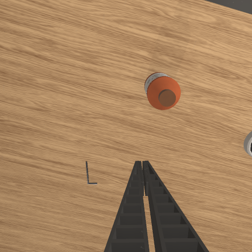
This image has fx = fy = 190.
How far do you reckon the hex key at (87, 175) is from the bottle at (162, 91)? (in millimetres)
That's roughly 352 millimetres.
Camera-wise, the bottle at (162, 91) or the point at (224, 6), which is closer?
The bottle at (162, 91) is closer to the camera.
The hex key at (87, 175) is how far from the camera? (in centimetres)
56 centimetres from the camera.
